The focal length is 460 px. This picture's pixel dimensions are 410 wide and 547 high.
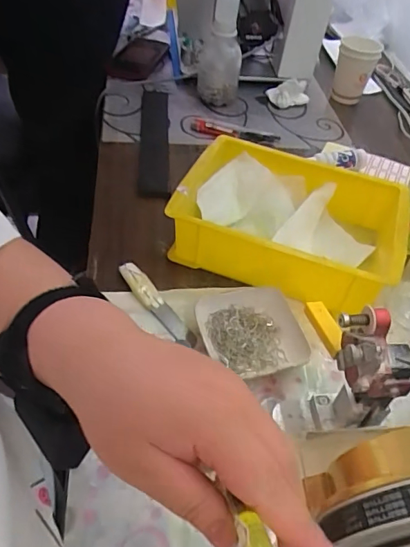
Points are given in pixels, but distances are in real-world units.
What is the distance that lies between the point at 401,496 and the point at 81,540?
24.0 cm

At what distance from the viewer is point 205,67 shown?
2.492 ft

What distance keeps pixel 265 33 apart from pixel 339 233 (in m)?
0.435

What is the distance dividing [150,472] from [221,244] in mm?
308

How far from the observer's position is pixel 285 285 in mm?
489

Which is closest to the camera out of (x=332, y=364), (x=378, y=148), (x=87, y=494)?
(x=87, y=494)

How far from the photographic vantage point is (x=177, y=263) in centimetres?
51.7

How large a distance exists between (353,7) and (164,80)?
1.679 feet

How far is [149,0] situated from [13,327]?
3.319 feet

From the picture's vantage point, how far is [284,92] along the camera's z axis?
78.8cm

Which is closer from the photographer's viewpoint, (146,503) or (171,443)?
(171,443)

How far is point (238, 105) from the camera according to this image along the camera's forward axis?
30.54 inches

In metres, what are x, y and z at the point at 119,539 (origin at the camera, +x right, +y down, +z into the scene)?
(-0.061, 0.190, 0.331)

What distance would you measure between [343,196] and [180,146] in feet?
0.851

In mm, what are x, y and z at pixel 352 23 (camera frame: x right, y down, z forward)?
(340, -574, 1054)

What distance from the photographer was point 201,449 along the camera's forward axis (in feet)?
0.638

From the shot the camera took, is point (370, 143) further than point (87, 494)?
Yes

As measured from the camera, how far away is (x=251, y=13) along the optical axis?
75.5 cm

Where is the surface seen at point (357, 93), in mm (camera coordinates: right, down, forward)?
(283, -333, 850)

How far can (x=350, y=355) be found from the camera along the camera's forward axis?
0.971ft

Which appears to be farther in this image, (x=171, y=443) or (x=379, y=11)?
(x=379, y=11)

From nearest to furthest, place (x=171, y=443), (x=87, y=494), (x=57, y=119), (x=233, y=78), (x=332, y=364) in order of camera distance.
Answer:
(x=171, y=443) < (x=87, y=494) < (x=332, y=364) < (x=233, y=78) < (x=57, y=119)

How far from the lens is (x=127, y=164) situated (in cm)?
62.4
